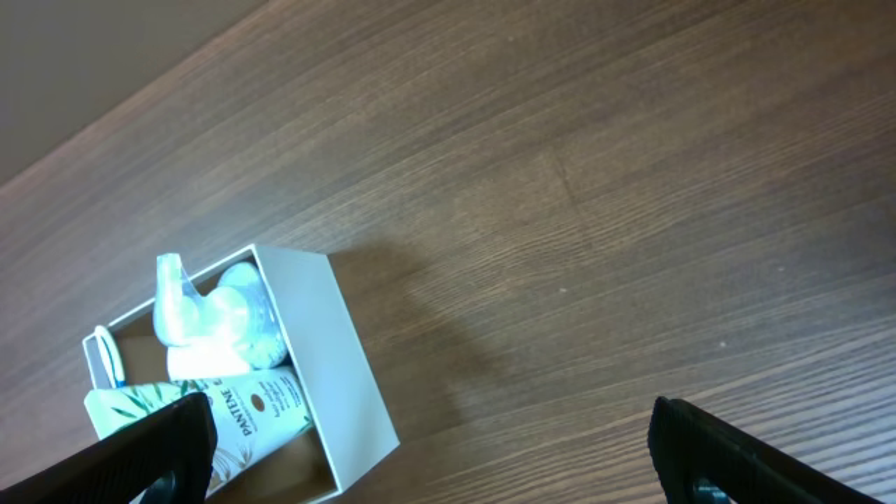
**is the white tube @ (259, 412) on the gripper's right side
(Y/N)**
N.

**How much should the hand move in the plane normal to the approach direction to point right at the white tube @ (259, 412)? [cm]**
Left: 12.8cm and down: 15.9cm.

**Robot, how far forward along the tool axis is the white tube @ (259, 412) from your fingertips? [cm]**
16.4cm.

